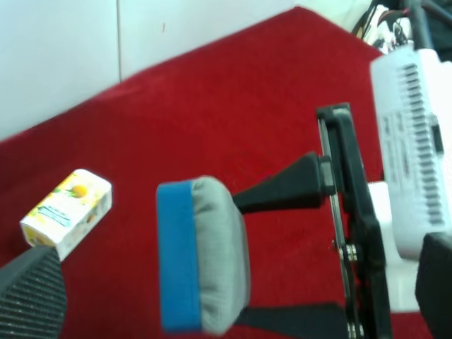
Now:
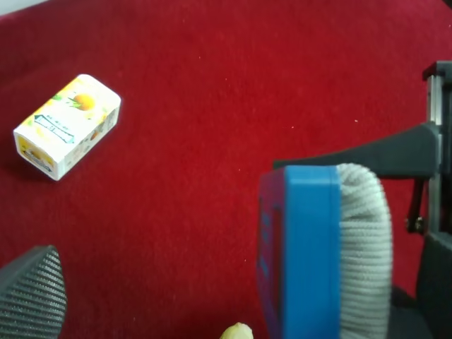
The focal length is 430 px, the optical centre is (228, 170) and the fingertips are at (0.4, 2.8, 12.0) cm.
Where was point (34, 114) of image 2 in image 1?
[37, 207]
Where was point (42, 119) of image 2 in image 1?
[44, 210]
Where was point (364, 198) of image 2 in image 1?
[206, 196]
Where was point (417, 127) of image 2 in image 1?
[302, 157]
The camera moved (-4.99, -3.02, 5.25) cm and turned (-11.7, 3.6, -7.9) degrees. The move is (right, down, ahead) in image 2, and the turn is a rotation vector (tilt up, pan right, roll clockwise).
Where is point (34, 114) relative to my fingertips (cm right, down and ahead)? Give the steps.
In image 1: (37, 207)
Lens distortion: small
With the camera's turn undone = (37, 207) rotated by (11.7, -3.6, 7.9) degrees = (4, 89)
Shift in x = 4 − 34 = -30 px
Pixels from centre = 4 − 228 = -224 px
Depth = (focal length × move right − pixels from centre × move ahead) / shift = (430 × (-4.99) − (-224) × 5.25) / (-30) = (-2145.7 − (-1176)) / (-30) = -969.7 / (-30) = 32.3 cm
Right of the camera ≈ -14.4 cm
Down from the camera ≈ -4.1 cm
Offset = (right, down, depth) − fingertips = (-14.4, -4.1, 32.3) − (0.4, 2.8, 12.0) = (-14.8, -6.9, 20.3) cm
Would closing now pinch that exact spot? no
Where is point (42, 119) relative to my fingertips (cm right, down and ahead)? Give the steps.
In image 1: (44, 210)
Lens distortion: small
With the camera's turn undone = (44, 210) rotated by (11.7, -3.6, 7.9) degrees = (12, 93)
Shift in x = 12 − 42 = -30 px
Pixels from centre = 12 − 228 = -216 px
Depth = (focal length × move right − pixels from centre × move ahead) / shift = (430 × (-4.99) − (-216) × 5.25) / (-30) = (-2145.7 − (-1134)) / (-30) = -1011.7 / (-30) = 33.7 cm
Right of the camera ≈ -14.4 cm
Down from the camera ≈ -4.0 cm
Offset = (right, down, depth) − fingertips = (-14.4, -4.0, 33.7) − (0.4, 2.8, 12.0) = (-14.8, -6.8, 21.7) cm
Would closing now pinch that exact spot? no
